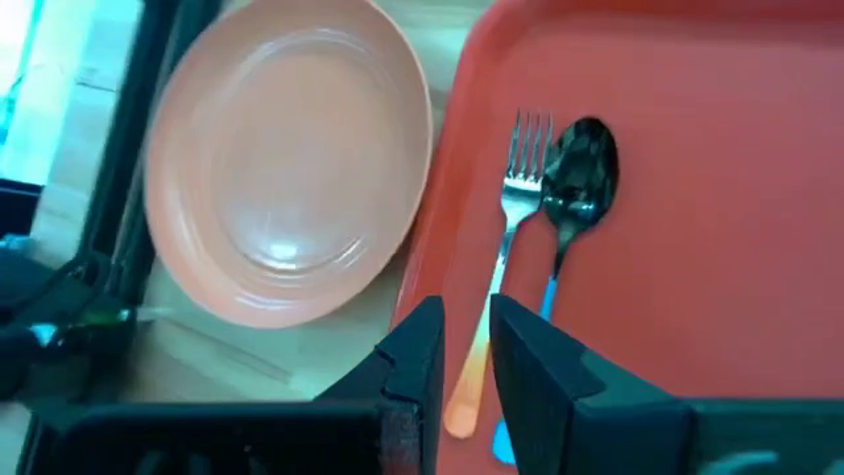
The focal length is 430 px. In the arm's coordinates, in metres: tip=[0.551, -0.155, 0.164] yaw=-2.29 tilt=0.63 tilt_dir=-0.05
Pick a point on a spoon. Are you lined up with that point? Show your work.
Spoon: at (582, 170)
Spot straight below the gripper: (558, 301)
Offset right in the image ≈ 0.019 m
Offset up in the image ≈ 0.072 m
Image right, in the arm's axes = (cos(yaw), sin(yaw)) = (cos(-2.29), sin(-2.29)) = (-0.659, -0.752)
Image up, in the arm's axes = (-sin(yaw), cos(yaw)) = (0.752, -0.659)
Move = offset right × image right + offset up × image up = 0.019 × (-0.659, -0.752) + 0.072 × (0.752, -0.659) = (0.042, -0.062) m
Target = tip + move = (0.551, -0.155) + (0.042, -0.062) = (0.593, -0.217) m
Length of the move = √(0.042² + (-0.062)²) = 0.075 m
Lined up (within 0.02 m)? 0.075 ≥ 0.02, so no
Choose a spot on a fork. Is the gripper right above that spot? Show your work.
Fork: at (525, 164)
Spot straight below the gripper: (558, 301)
Offset right in the image ≈ -0.016 m
Offset up in the image ≈ 0.085 m
Image right, in the arm's axes = (cos(yaw), sin(yaw)) = (cos(-2.29), sin(-2.29)) = (-0.659, -0.752)
Image up, in the arm's axes = (-sin(yaw), cos(yaw)) = (0.752, -0.659)
Move = offset right × image right + offset up × image up = -0.016 × (-0.659, -0.752) + 0.085 × (0.752, -0.659) = (0.074, -0.044) m
Target = tip + move = (0.551, -0.155) + (0.074, -0.044) = (0.625, -0.199) m
Length of the move = √(0.074² + (-0.044)²) = 0.086 m
Lined up (within 0.02 m)? 0.086 ≥ 0.02, so no
